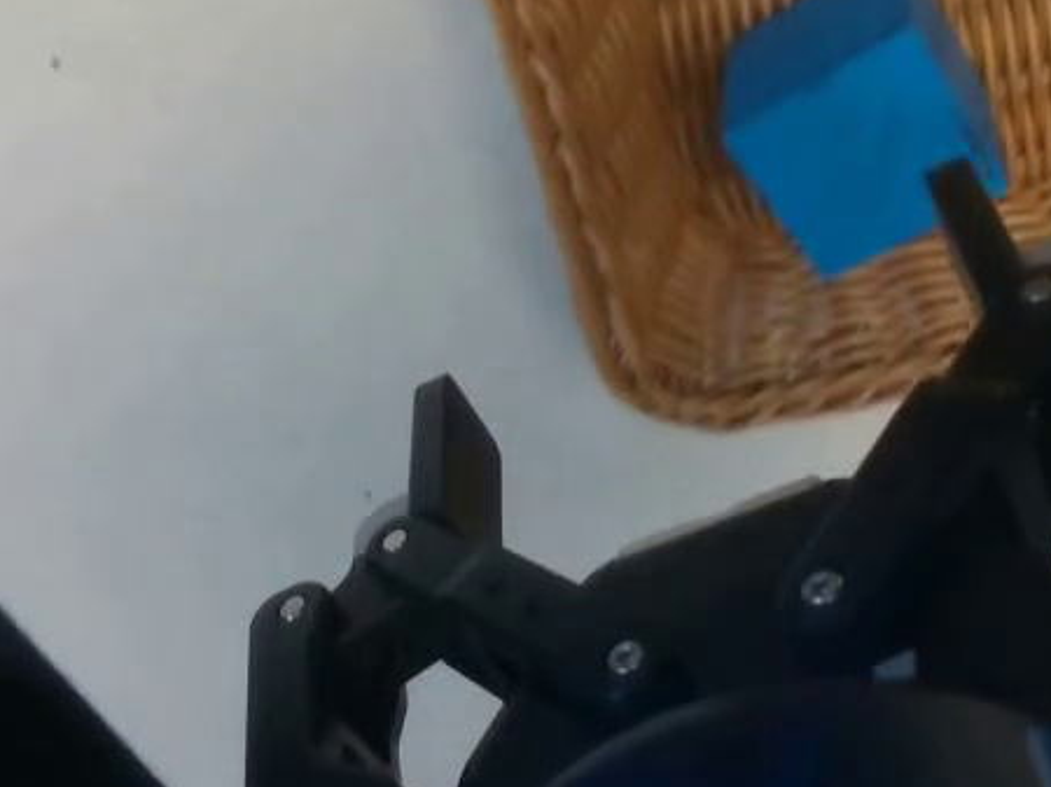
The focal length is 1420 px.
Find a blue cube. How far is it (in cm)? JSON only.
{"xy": [860, 108], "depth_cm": 32.6}
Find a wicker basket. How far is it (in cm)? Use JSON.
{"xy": [592, 178], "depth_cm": 35.4}
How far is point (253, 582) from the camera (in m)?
0.571
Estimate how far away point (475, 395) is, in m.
0.489
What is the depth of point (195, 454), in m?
0.524
